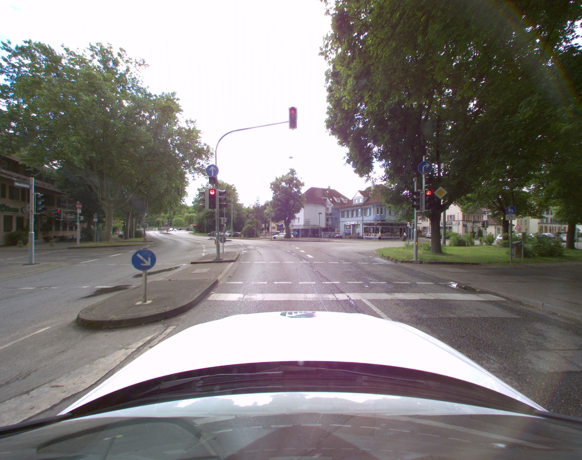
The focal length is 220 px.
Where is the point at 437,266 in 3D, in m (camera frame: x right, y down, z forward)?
(6.02, 1.60, 9.24)

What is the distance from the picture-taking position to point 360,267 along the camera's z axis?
917 cm

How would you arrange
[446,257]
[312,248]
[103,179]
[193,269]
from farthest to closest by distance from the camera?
[103,179] > [312,248] > [446,257] > [193,269]

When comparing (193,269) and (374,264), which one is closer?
(193,269)

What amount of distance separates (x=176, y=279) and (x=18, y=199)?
30.0 metres

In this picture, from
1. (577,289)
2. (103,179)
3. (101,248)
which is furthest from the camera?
(103,179)

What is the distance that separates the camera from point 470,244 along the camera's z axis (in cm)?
2642

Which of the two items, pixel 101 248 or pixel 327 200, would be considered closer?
pixel 101 248

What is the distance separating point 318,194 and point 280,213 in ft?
85.6

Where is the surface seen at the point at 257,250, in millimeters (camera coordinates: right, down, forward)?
(-2902, 1648, 16743)

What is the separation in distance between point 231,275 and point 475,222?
62763mm

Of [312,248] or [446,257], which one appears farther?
[312,248]

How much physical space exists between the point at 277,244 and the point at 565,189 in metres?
21.8

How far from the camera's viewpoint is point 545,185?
17.3m

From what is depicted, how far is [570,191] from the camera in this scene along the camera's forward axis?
49.4 feet

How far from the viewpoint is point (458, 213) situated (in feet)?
165

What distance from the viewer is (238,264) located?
9.49 meters

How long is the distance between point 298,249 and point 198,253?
7354mm

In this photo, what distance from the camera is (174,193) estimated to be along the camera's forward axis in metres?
33.5

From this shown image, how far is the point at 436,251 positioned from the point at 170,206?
4554 cm

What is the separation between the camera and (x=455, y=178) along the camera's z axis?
40.0 feet

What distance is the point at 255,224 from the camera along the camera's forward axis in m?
40.6

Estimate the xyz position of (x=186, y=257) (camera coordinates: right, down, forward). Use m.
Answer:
(-6.29, 1.66, 12.57)
